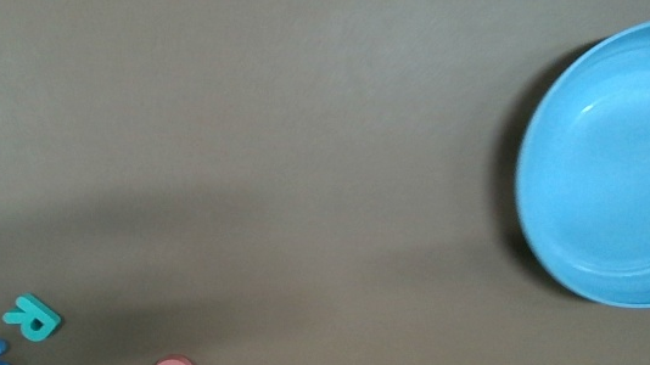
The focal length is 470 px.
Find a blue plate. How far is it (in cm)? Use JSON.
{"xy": [587, 185], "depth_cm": 34.0}
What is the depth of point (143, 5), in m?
0.317
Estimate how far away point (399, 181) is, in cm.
34.2
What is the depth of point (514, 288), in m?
0.358
